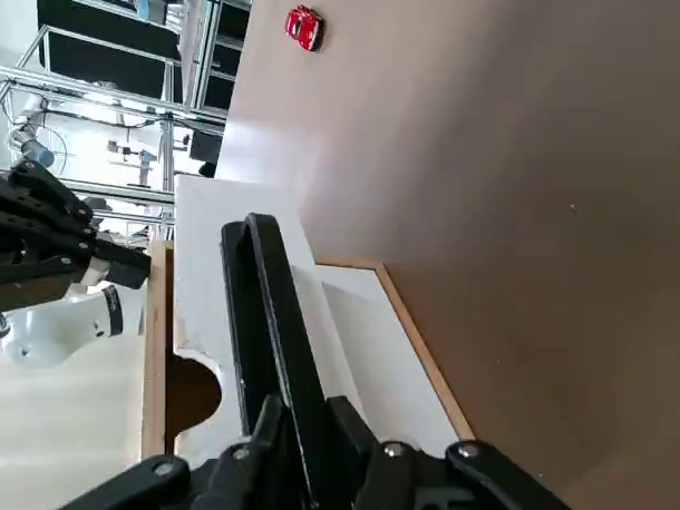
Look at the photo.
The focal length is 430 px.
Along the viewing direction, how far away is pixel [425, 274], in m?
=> 0.358
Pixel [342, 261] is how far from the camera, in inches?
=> 15.5
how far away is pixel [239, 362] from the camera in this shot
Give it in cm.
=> 17.7
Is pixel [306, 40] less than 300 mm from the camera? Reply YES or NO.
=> NO
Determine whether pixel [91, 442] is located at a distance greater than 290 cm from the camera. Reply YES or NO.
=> NO
